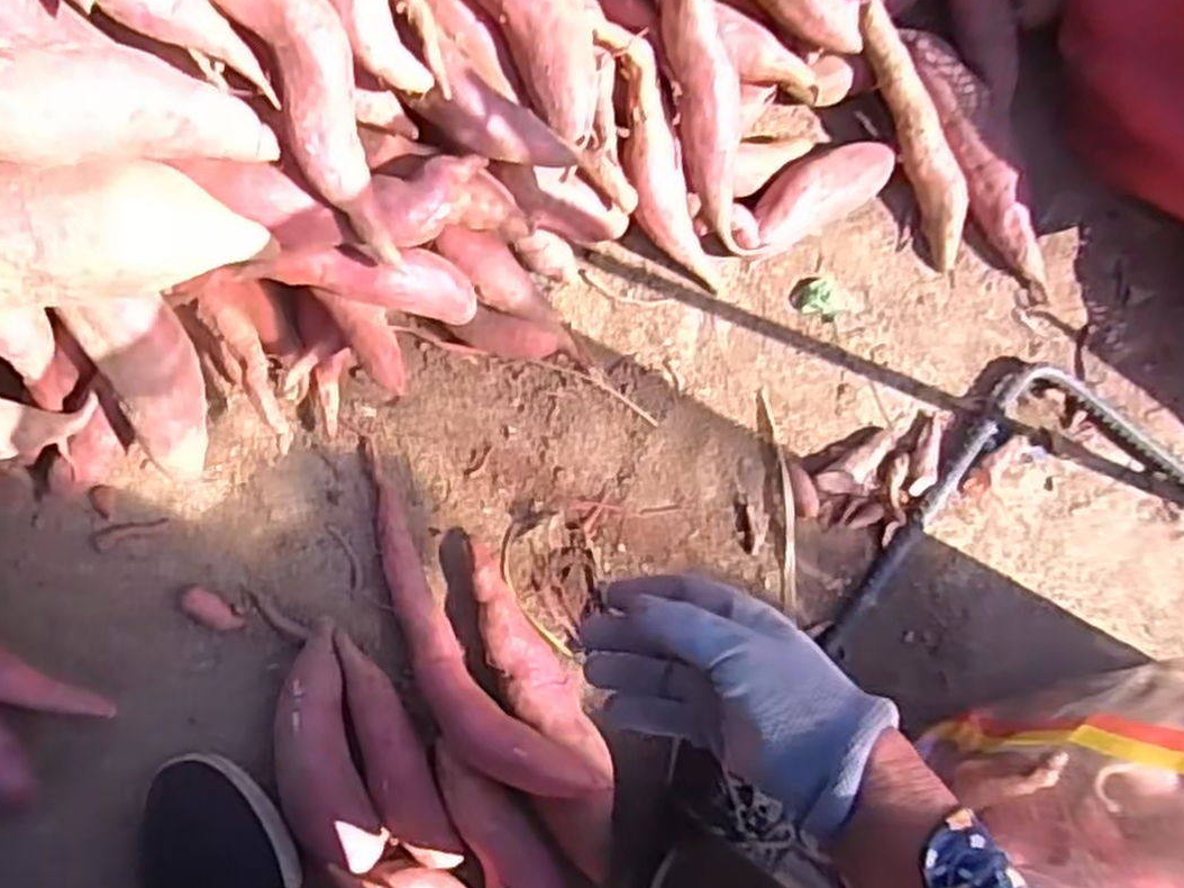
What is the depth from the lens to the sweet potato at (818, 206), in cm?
63.2
